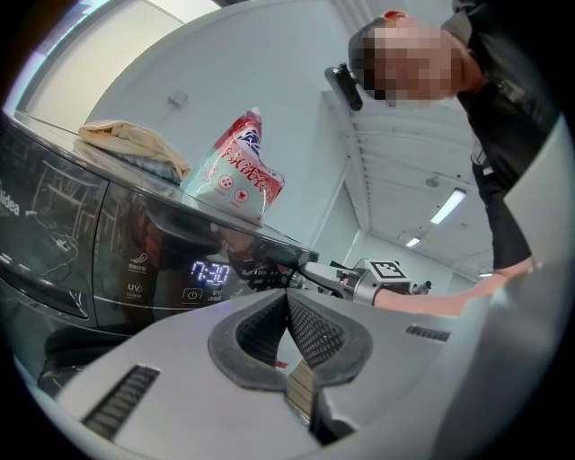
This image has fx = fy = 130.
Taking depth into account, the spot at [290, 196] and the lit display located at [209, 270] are 1269 mm apart.
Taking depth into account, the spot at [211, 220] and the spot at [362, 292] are 212 mm apart.
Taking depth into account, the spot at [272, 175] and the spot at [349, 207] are 3463 mm apart.
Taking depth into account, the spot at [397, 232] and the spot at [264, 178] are 5686 mm apart.
